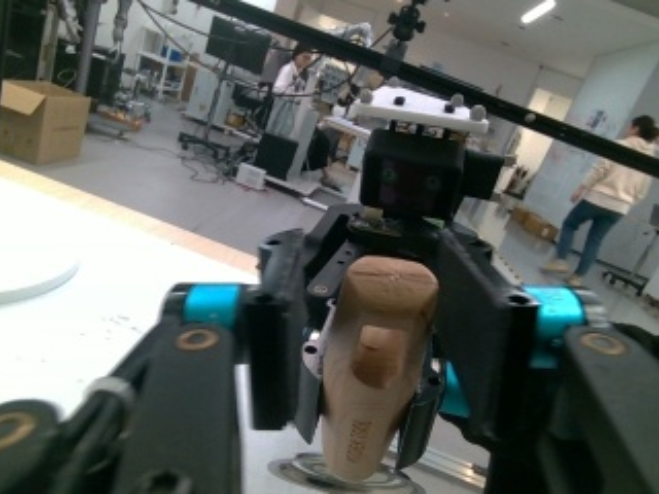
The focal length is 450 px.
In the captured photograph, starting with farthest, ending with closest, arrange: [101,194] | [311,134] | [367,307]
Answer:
[311,134] → [101,194] → [367,307]

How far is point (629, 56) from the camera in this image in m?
4.63

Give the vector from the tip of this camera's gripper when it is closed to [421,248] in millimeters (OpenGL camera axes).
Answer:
(30, 7, -78)

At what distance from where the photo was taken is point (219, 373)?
2.48 inches

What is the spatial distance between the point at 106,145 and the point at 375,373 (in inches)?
132.95

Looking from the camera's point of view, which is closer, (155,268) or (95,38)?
(155,268)

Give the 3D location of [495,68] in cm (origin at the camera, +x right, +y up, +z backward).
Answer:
(188.4, 202.4, -505.9)

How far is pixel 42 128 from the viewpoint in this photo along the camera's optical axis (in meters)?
2.23

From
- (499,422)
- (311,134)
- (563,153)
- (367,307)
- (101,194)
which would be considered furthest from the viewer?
(563,153)

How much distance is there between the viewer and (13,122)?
2.21m

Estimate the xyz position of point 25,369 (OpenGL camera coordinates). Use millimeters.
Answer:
(-214, -86, -311)

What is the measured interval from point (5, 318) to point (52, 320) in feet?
0.11

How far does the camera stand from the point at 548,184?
485.9 cm

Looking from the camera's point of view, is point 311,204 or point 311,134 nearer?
point 311,204

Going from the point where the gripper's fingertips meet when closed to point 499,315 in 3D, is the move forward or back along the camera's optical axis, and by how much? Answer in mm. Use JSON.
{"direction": "back", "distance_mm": 38}

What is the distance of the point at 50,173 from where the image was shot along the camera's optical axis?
223.8cm

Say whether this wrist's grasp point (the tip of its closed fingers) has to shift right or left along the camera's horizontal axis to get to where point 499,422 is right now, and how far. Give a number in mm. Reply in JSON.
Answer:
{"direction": "right", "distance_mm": 21}

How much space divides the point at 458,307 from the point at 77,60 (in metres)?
3.92

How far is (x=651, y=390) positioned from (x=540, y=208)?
5.36 m

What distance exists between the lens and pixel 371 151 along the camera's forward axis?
0.18 metres

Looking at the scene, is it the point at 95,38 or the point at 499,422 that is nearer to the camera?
the point at 499,422

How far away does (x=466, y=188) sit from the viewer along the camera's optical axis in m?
0.20

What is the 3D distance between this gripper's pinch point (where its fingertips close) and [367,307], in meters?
0.009

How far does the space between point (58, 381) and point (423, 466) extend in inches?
11.21

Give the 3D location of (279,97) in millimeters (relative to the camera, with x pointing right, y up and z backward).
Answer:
(-421, 1249, -3735)

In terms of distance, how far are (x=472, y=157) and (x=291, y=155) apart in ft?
11.26

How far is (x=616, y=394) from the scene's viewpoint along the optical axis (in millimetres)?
59
